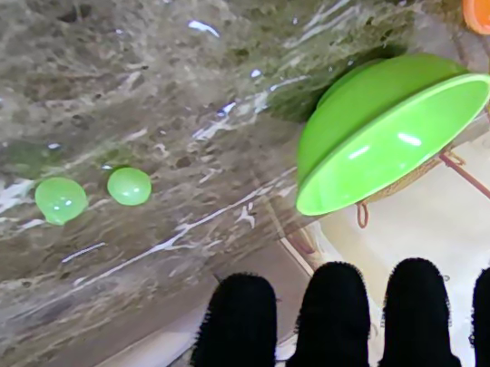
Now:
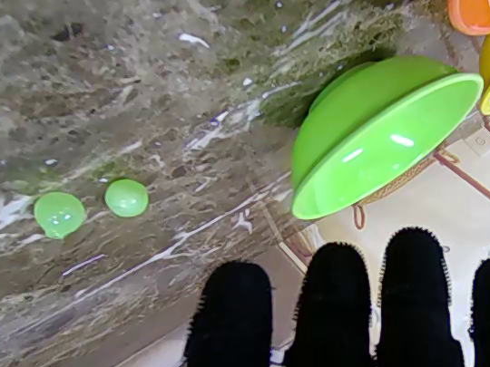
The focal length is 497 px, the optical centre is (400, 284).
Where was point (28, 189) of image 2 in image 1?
[30, 173]
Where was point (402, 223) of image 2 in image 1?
[405, 223]
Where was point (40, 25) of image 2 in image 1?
[47, 5]
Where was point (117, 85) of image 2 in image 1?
[124, 71]
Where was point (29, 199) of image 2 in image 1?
[30, 183]
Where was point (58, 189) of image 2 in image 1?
[60, 175]
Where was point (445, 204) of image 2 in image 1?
[450, 206]
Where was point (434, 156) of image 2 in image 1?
[440, 157]
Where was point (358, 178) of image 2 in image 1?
[364, 176]
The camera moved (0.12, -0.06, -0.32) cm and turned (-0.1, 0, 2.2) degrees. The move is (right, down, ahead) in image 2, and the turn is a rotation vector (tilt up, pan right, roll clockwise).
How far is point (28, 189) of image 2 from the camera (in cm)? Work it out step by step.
Match in image 1: (30, 173)
Lens distortion: small
With the camera's turn undone = (30, 173) rotated by (0.1, 0, -2.2) degrees = (26, 186)
Shift in y = 186 − 189 = -3 px, too small to triangulate
Depth by eye ≈ 21.7 cm
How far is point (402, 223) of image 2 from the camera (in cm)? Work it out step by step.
Match in image 1: (405, 223)
Lens distortion: small
With the camera's turn undone = (405, 223) rotated by (0.1, 0, -2.2) degrees = (403, 222)
Shift in x = 403 − 402 = 1 px, too small to triangulate
Depth by eye ≈ 72.3 cm
